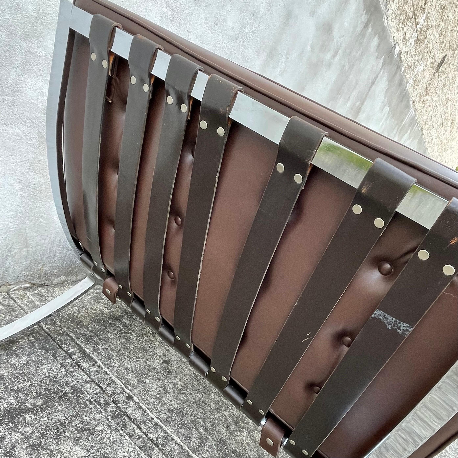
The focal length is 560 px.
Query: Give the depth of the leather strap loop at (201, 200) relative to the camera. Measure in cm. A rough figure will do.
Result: 84
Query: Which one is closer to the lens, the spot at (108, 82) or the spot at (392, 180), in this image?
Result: spot at (392, 180)
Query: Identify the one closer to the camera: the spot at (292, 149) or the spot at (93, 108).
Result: spot at (292, 149)
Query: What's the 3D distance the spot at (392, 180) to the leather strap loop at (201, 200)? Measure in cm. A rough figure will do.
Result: 29
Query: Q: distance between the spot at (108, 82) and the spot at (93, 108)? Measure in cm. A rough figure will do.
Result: 6
